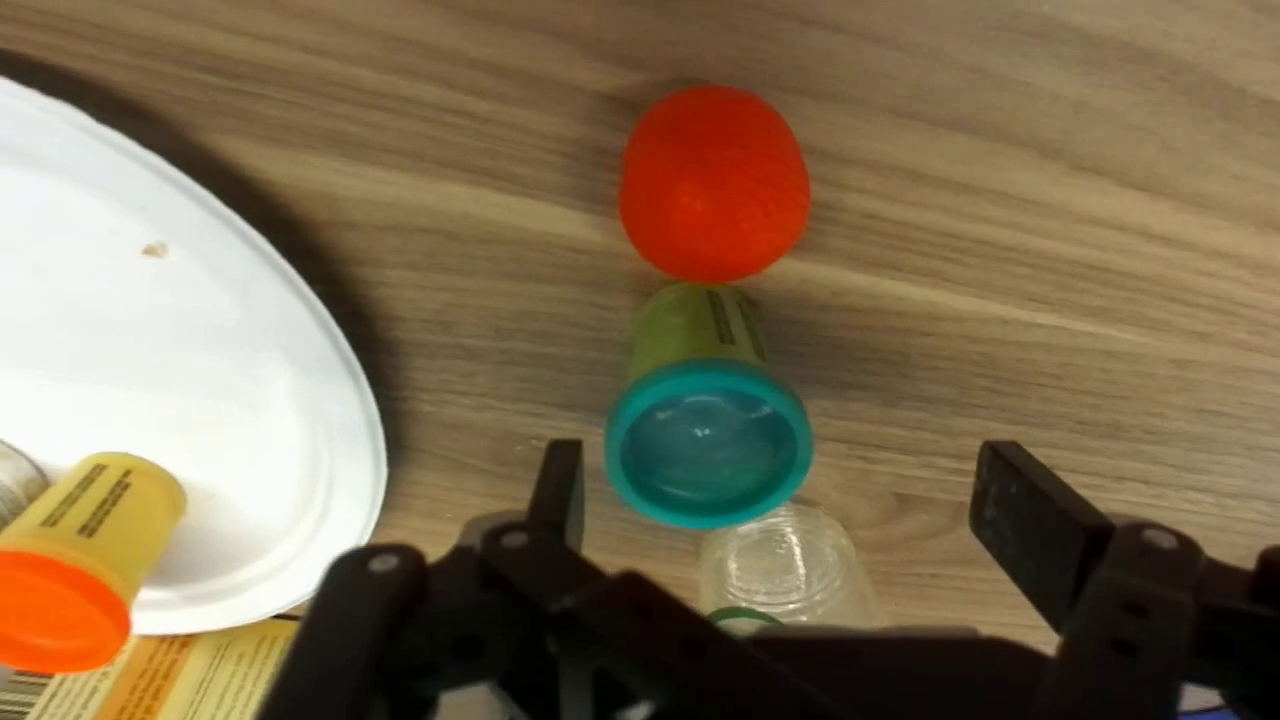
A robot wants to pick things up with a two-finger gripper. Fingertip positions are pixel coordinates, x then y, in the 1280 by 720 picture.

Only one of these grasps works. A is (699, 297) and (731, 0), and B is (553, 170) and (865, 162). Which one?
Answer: B

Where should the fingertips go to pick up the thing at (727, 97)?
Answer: [[576, 201], [844, 136]]

